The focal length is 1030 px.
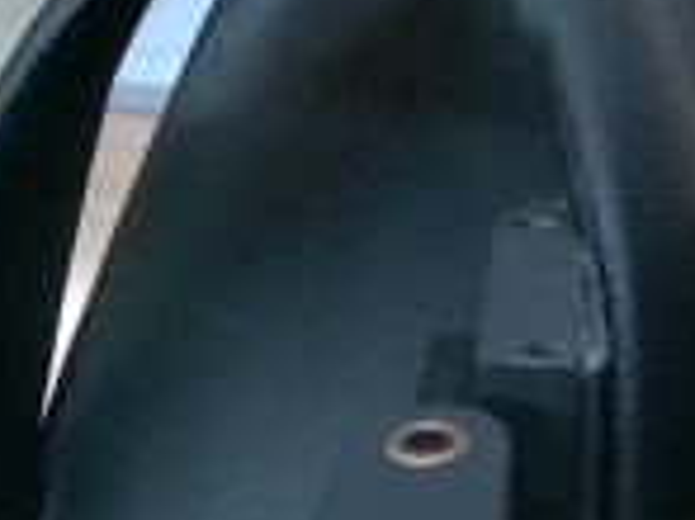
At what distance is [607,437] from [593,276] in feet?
0.044

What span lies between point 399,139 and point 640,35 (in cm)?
7.4

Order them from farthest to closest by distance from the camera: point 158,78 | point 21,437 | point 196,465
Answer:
point 158,78 > point 21,437 > point 196,465

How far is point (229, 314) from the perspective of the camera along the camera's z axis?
0.157 m

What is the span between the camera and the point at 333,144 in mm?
165

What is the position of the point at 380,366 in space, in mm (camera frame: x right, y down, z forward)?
(5, 14, 138)

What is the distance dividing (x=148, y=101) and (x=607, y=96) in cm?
19.7

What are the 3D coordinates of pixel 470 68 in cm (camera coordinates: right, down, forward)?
(2.0, -3.0, 16.1)

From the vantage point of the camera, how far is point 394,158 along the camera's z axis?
0.516 feet

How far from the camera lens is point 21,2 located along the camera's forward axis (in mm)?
254

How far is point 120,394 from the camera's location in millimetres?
165

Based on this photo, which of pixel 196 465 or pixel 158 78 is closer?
pixel 196 465

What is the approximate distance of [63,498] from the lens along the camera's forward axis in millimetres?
165

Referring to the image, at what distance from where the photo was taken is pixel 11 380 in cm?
17.1

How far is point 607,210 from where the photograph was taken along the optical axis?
0.082 m

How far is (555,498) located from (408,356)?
2.50 inches

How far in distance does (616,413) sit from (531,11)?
0.036 meters

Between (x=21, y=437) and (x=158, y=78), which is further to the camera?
(x=158, y=78)

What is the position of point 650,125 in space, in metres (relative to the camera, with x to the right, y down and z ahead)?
(0.026, -0.012, 0.085)

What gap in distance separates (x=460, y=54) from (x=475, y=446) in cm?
10.5

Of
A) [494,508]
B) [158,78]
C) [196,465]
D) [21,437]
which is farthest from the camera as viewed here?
[158,78]

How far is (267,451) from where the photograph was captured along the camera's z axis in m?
0.142
